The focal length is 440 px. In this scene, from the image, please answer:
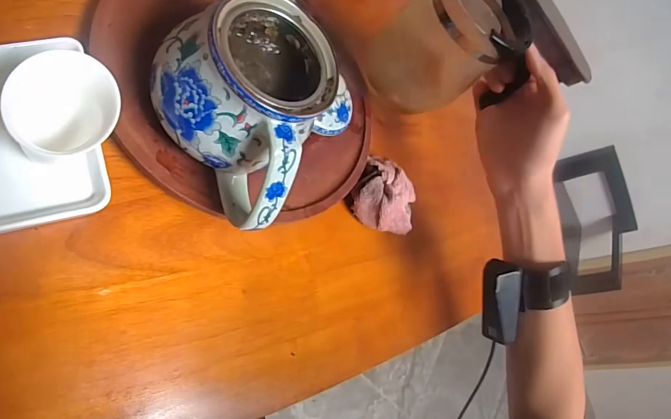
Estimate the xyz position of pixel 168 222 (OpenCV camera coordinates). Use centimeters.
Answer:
(-10.9, 0.8, 27.4)

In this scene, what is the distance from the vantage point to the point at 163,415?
238mm

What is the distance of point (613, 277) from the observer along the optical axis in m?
1.560

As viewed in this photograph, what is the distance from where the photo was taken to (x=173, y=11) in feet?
0.962

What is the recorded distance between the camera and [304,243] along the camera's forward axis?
346mm

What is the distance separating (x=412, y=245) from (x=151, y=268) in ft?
0.842

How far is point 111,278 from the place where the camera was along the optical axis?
0.240 metres

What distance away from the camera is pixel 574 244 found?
6.081 feet

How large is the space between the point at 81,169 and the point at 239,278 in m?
0.133

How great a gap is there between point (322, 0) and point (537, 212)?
0.282m

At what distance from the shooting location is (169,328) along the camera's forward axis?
0.258 m

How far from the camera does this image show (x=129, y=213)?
10.20 inches

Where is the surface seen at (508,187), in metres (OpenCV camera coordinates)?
(0.147, -0.021, 0.348)

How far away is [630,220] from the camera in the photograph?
5.569ft

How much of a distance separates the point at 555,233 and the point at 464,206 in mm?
179

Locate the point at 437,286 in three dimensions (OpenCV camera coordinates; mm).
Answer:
(109, 77, 446)
